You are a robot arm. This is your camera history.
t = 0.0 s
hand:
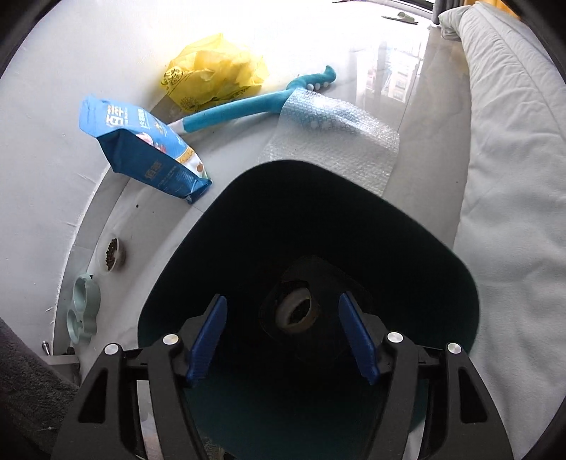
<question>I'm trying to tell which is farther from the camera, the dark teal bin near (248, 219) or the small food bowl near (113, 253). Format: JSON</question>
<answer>{"value": "small food bowl"}</answer>
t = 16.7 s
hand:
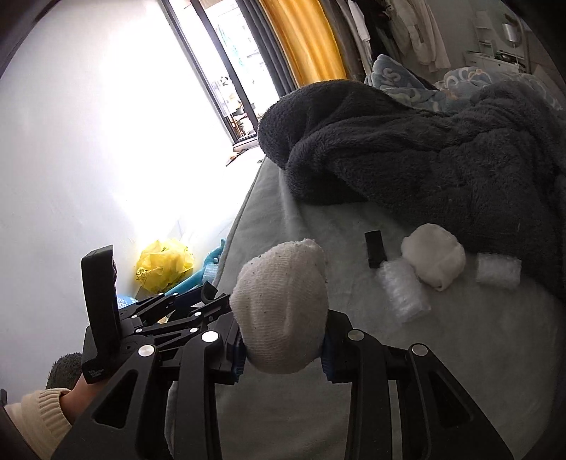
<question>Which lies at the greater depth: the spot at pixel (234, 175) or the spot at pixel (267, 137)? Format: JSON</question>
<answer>{"value": "spot at pixel (234, 175)"}</answer>
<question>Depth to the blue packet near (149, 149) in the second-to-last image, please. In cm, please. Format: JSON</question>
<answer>{"value_cm": 31.4}</answer>
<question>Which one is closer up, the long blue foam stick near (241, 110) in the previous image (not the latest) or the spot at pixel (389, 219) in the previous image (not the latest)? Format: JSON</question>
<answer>{"value": "spot at pixel (389, 219) in the previous image (not the latest)"}</answer>
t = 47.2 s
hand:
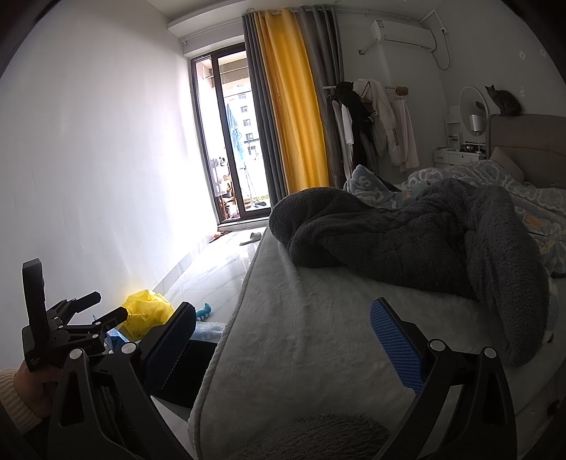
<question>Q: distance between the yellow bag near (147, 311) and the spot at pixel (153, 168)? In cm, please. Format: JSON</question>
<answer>{"value_cm": 107.9}</answer>
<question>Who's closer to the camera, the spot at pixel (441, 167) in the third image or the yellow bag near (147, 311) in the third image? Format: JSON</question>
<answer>{"value": "yellow bag near (147, 311) in the third image"}</answer>
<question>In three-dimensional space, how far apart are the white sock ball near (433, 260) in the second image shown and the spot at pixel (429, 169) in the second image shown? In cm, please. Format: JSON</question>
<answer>{"value_cm": 11.3}</answer>
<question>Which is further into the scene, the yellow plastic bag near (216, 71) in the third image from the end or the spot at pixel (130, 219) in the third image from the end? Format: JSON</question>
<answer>{"value": "spot at pixel (130, 219) in the third image from the end"}</answer>
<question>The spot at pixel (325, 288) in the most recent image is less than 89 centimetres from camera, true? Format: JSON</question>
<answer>{"value": true}</answer>
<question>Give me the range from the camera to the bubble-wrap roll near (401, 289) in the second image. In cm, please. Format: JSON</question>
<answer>{"value_cm": 17.5}</answer>
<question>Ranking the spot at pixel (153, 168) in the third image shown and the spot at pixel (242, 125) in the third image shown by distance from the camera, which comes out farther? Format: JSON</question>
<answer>{"value": "spot at pixel (242, 125) in the third image shown"}</answer>
